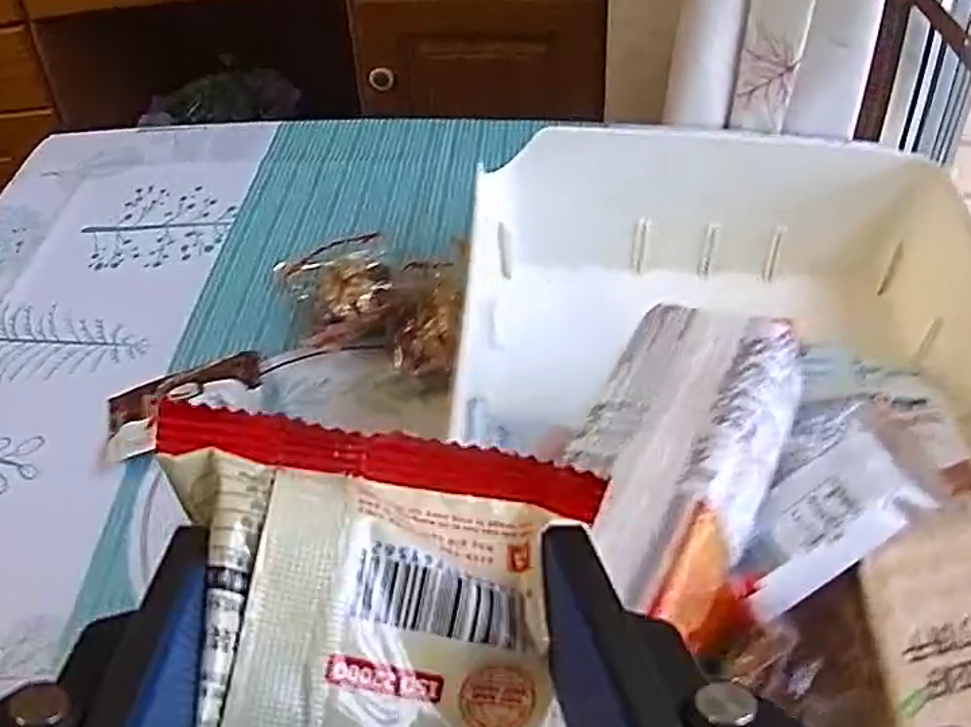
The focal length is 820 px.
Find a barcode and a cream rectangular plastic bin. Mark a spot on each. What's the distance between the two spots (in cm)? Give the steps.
Barcode: pixel (410, 591), depth ≈ 11.1 cm
Cream rectangular plastic bin: pixel (595, 226), depth ≈ 41.9 cm
Offset across the image ≈ 14.3 cm
Depth offset = 41.9 − 11.1 = 30.8 cm
Straight-line distance = √(offset across the image² + depth offset²) = √(14.3² + 30.8²) = 34.0 cm
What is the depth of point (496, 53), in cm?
103.7
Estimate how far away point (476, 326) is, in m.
0.311
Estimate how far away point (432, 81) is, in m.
1.086
